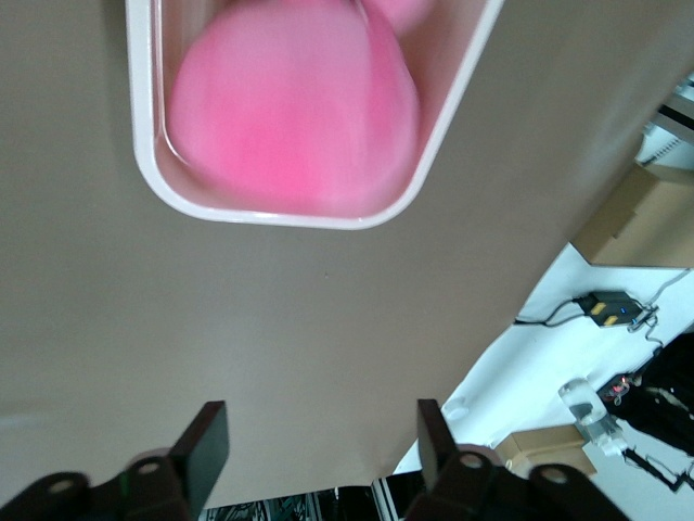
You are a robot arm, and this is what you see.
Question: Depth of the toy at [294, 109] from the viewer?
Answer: 33.0 cm

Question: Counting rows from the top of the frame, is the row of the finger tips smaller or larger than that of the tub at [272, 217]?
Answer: Larger

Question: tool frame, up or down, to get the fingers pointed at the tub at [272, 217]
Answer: Up

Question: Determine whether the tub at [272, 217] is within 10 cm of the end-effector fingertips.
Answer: No

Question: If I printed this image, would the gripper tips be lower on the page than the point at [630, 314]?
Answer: Yes

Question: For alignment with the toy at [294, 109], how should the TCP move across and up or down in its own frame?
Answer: Left by 3.1 cm, up by 16.0 cm

